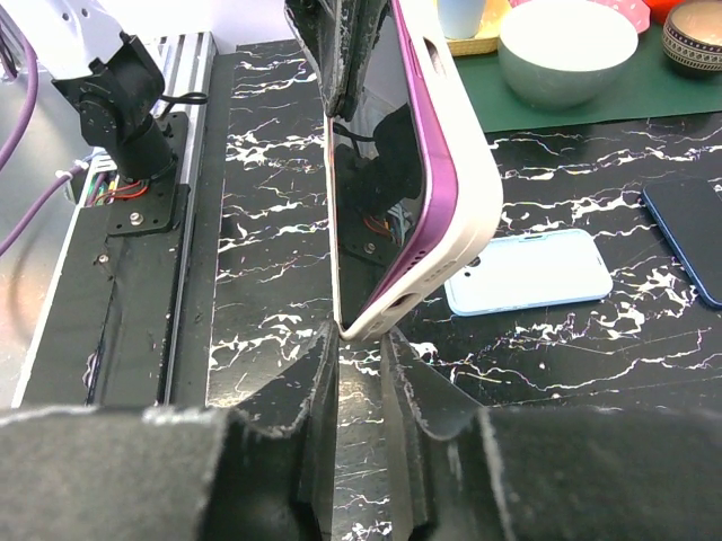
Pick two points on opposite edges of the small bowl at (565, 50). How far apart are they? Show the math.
True size ~ 14.2 cm
Edge pixels: (499, 54), (632, 54)
Size in pixels = 632 - 499 = 133 px
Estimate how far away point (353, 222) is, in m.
0.146
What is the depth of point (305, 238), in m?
0.464
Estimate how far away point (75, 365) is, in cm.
39.5
